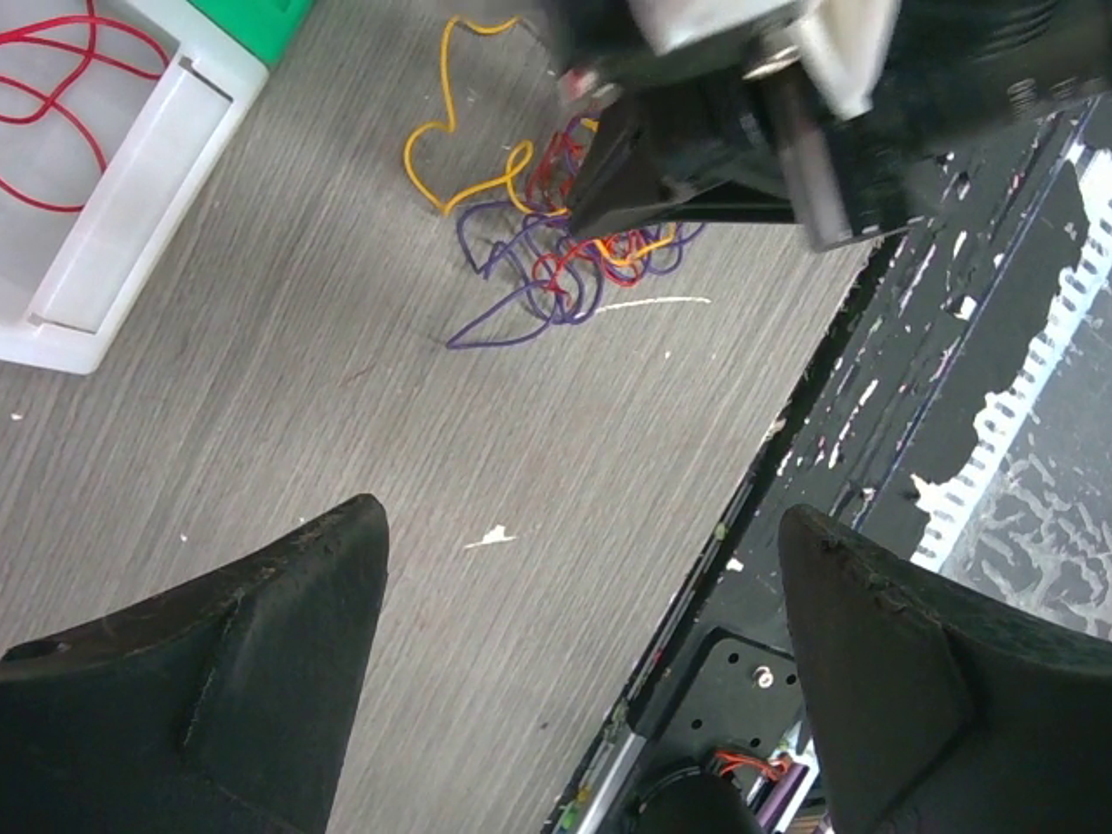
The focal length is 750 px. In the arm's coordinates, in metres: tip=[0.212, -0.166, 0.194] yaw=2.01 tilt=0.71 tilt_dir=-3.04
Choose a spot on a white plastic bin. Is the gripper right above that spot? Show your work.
White plastic bin: at (0, 278)
Spot straight below the gripper: (468, 378)
Error right in the image ≈ -0.162 m
Error up in the image ≈ 0.043 m
Image right, in the arm's axes = (cos(yaw), sin(yaw)) = (cos(2.01), sin(2.01)) = (-0.425, 0.905)
Image up, in the arm's axes = (-sin(yaw), cos(yaw)) = (-0.905, -0.425)
Move = error right × image right + error up × image up = -0.162 × (-0.425, 0.905) + 0.043 × (-0.905, -0.425) = (0.030, -0.165) m
New position = tip + move = (0.212, -0.166) + (0.030, -0.165) = (0.242, -0.331) m
Length of the move = √(0.030² + (-0.165)²) = 0.168 m
Lined up (within 0.02 m)? 0.168 ≥ 0.02, so no
